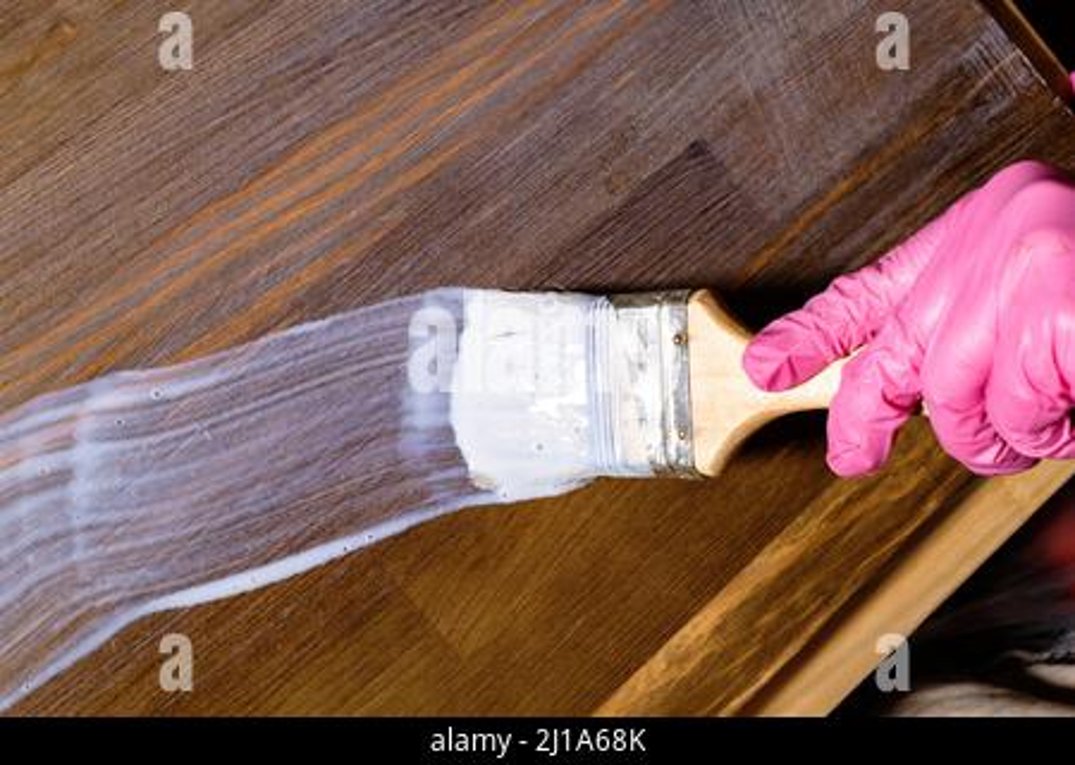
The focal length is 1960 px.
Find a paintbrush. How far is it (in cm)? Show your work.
Location: (598, 386)
Edge pixels: (412, 381), (837, 386)
Span in the image = sqrt((837 - 412)^2 + (386 - 381)^2) = 425 px
True span ≈ 14.7 cm
Depth = focal length * true span / span in the image = 1960 * 14.7 / 425 = 67.8 cm
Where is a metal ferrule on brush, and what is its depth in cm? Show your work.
Location: (641, 386)
Edge pixels: (639, 295), (643, 474)
Span in the image = sqrt((643 - 639)^2 + (474 - 295)^2) = 179 px
True span ≈ 6.1 cm
Depth = focal length * true span / span in the image = 1960 * 6.1 / 179 = 66.8 cm
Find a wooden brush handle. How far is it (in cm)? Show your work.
Location: (734, 388)
Edge pixels: (689, 302), (758, 426)
Span in the image = sqrt((758 - 689)^2 + (426 - 302)^2) = 142 px
True span ≈ 4.8 cm
Depth = focal length * true span / span in the image = 1960 * 4.8 / 142 = 66.3 cm
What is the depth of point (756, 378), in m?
0.649
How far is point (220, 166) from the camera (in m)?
0.697
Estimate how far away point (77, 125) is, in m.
0.695
